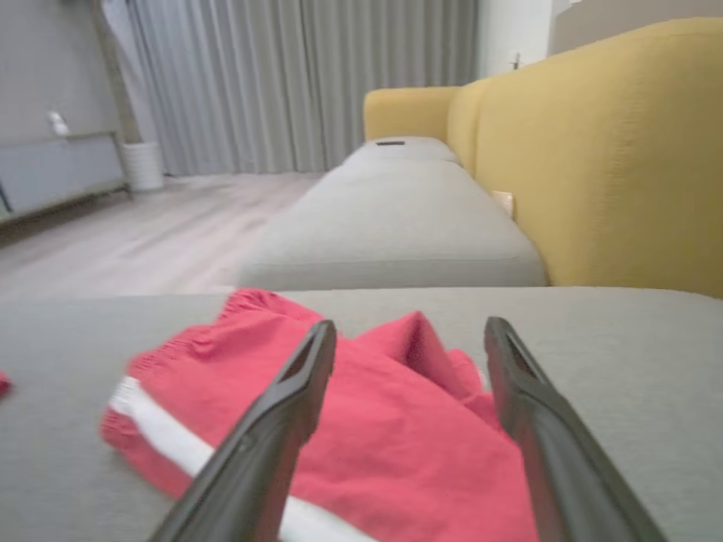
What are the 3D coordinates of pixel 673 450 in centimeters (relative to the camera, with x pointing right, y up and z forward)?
(18.9, -10.9, 19.4)

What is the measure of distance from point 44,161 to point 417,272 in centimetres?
258.6

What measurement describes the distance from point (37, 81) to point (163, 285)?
2.24 m

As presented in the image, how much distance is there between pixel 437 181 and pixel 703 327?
32.80 inches

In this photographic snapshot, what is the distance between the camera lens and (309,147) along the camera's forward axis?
12.347ft

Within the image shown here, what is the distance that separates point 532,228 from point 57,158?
274.7 centimetres

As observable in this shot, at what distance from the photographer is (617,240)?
1.698ft

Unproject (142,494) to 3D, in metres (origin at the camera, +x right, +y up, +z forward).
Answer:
(-0.122, -0.125, 0.208)

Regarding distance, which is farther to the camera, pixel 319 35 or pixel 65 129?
pixel 319 35

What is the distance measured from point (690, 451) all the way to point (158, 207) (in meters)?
3.04

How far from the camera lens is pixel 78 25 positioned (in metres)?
2.97

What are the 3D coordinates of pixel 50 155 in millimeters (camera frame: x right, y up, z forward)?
(-1783, 661, 2334)

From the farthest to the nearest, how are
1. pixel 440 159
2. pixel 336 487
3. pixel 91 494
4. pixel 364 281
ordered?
pixel 440 159
pixel 364 281
pixel 91 494
pixel 336 487

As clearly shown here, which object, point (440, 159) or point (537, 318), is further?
point (440, 159)

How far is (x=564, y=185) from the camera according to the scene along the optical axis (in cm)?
61.0

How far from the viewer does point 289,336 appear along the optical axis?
10.10 inches

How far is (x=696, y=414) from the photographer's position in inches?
8.54

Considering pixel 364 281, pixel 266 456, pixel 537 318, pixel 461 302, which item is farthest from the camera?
pixel 364 281

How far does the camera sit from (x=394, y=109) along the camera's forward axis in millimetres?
2758

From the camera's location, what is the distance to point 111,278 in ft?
5.13

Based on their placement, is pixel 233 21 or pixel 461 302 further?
pixel 233 21

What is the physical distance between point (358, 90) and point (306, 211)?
3080 mm

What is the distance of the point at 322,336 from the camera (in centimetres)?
10.0
